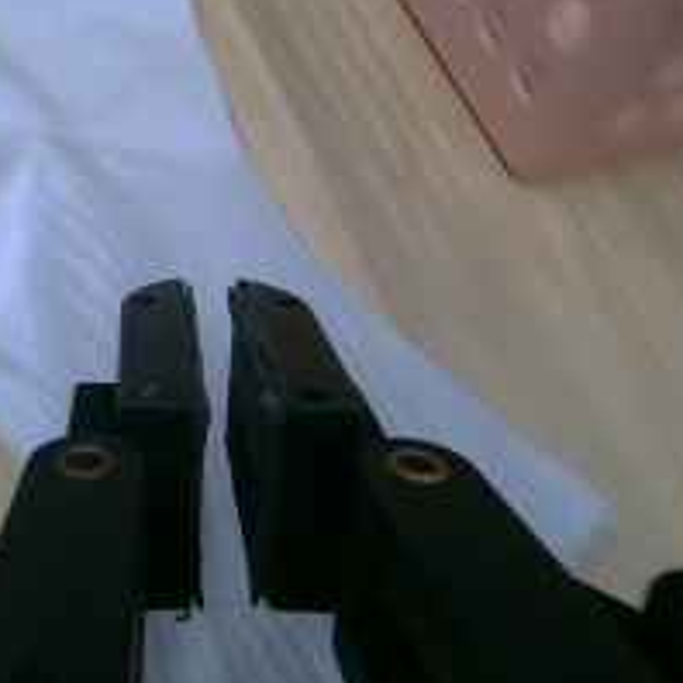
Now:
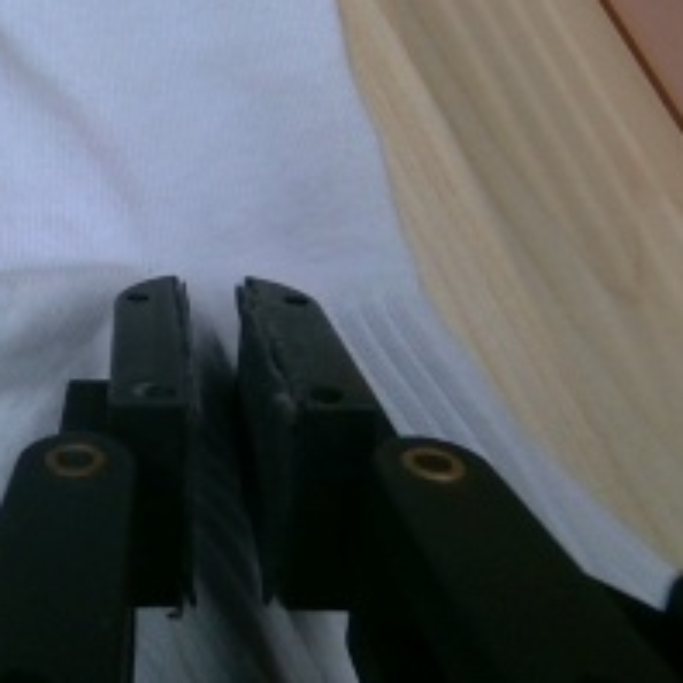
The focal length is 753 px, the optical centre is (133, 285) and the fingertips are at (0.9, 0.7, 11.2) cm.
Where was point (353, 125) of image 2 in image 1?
[200, 64]
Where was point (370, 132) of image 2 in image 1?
[212, 69]
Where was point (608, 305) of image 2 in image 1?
[383, 186]
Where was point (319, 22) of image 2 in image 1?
out of view
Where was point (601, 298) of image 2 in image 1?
[378, 182]
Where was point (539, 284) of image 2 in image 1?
[335, 175]
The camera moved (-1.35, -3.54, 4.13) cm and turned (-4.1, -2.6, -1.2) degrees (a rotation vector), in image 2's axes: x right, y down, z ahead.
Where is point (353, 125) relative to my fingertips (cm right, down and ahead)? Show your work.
In image 1: (200, 64)
Lens distortion: small
With the camera's turn undone = (200, 64) rotated by (4.1, 2.6, 1.2) degrees = (242, 5)
Disparity in y = 5 - 125 = -120 px
Pixels from centre = 5 - 285 = -280 px
Depth = (focal length · move down - pixels from centre · move ahead) / disparity = (753 · (-3.54) - (-280) · 4.13) / (-120) = (-2665.62 - (-1156.4)) / (-120) = -1509.22 / (-120) = 12.6 cm
Right of the camera = (x - centre x) · depth / focal length = (353 - 133) · 12.6 / 753 = 3.7 cm
Down from the camera = (y - centre y) · depth / focal length = (125 - 285) · 12.6 / 753 = -2.7 cm
From the fingertips = (right, down, depth) - fingertips = (3.7, -2.7, 12.6) - (0.9, 0.7, 11.2) = (2.8, -3.4, 1.4) cm
Between the fingers? no
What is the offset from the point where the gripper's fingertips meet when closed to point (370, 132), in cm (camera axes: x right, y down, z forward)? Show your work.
In image 1: (212, 69)
Lens distortion: small
With the camera's turn undone = (212, 69) rotated by (4.1, 2.6, 1.2) degrees = (254, 10)
Disparity in y = 10 - 132 = -122 px
Pixels from centre = 10 - 285 = -275 px
Depth = (focal length · move down - pixels from centre · move ahead) / disparity = (753 · (-3.54) - (-275) · 4.13) / (-122) = (-2665.62 - (-1135.75)) / (-122) = -1529.87 / (-122) = 12.5 cm
Right of the camera = (x - centre x) · depth / focal length = (370 - 133) · 12.5 / 753 = 3.9 cm
Down from the camera = (y - centre y) · depth / focal length = (132 - 285) · 12.5 / 753 = -2.5 cm
From the fingertips = (right, down, depth) - fingertips = (3.9, -2.5, 12.5) - (0.9, 0.7, 11.2) = (3.0, -3.2, 1.3) cm
Between the fingers? no
